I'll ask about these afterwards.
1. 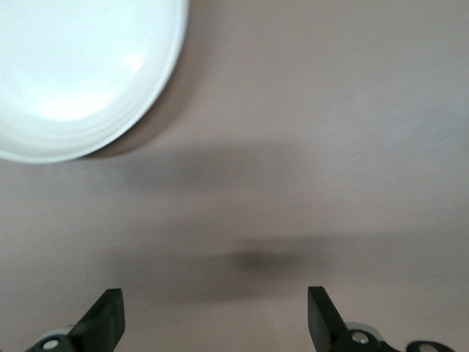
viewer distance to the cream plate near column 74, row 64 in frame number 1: 21.9 centimetres
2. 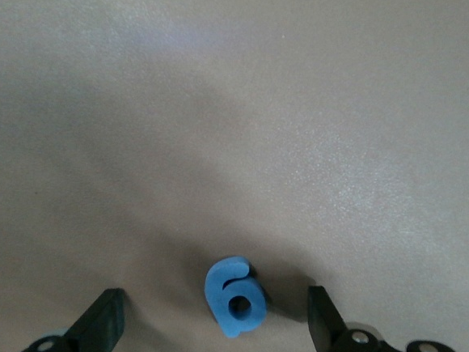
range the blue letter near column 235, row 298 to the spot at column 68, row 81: 12.1 centimetres
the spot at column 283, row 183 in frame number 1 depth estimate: 21.4 centimetres
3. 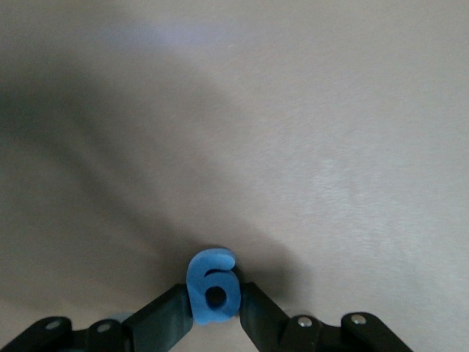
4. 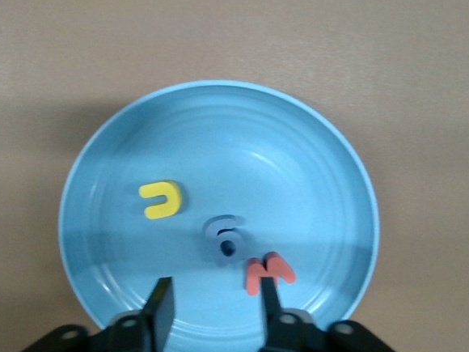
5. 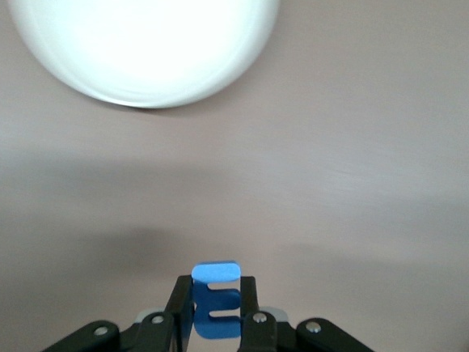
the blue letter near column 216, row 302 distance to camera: 15.7 centimetres
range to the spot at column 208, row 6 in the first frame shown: 21.0 centimetres
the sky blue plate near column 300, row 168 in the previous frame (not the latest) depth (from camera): 20.3 centimetres
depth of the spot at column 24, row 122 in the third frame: 14.4 centimetres
